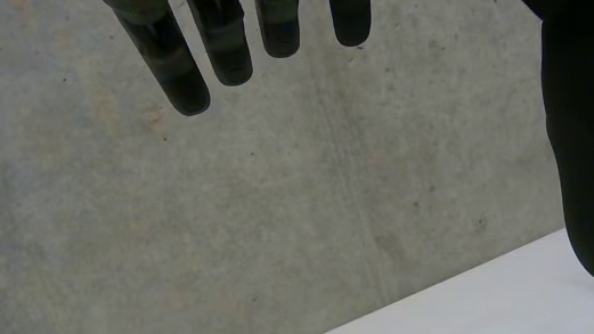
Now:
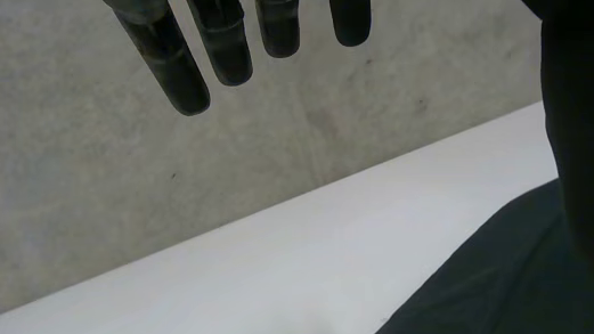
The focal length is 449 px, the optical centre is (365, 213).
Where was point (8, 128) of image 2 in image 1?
[117, 262]
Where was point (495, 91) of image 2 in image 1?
[549, 208]
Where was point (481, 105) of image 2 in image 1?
[536, 221]
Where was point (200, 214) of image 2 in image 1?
out of view
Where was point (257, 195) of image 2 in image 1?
[328, 315]
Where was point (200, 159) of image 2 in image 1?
[278, 283]
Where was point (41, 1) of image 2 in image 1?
[157, 155]
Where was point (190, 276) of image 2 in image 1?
out of view
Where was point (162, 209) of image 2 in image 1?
[242, 330]
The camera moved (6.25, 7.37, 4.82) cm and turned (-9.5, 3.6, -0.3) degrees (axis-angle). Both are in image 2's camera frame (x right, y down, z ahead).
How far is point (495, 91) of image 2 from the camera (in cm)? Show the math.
Same point in image 1: (549, 208)
Lens distortion: small
With the camera's turn undone = (549, 208) rotated by (9.5, -3.6, 0.3) degrees = (520, 135)
Disparity in y = 135 - 91 = 44 px
Pixels from centre = 135 - 213 = -78 px
Depth = (focal length * move down - pixels from centre * move ahead) / disparity = (449 * 7.37 - (-78) * 4.82) / 44 = (3309.13 - (-375.96)) / 44 = 3685.09 / 44 = 83.8 cm
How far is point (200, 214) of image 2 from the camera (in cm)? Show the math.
Same point in image 1: out of view, so can't triangulate
Estimated depth: about 68.9 cm
